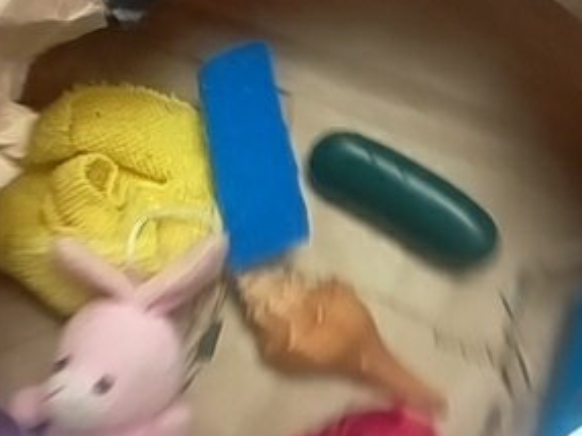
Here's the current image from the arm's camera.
> I'm checking: the spot at pixel (180, 231) further than 8 centimetres from the camera? Answer in JSON.
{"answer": true}
> Along the viewing direction, how far away is the spot at pixel (367, 96), in centimetres? Answer in JSON.
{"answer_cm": 26.8}
> Give me the difference in range between the spot at pixel (513, 212) and the spot at pixel (49, 298), the first being farther. Give it in centimetres. Answer in JSON.
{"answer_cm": 5.0}
> Estimate, in the real 3D scene, the distance from the spot at pixel (233, 194) to the spot at pixel (336, 239). Give it in centimetres. Answer in JSON.
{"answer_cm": 5.0}
> Which has more distance from the camera: the spot at pixel (233, 194) or the spot at pixel (296, 80)? Answer in JSON.
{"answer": "spot at pixel (296, 80)"}
> What's the distance from my viewpoint to the spot at pixel (336, 239), in centimetres? Answer in JSON.
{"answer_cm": 25.5}
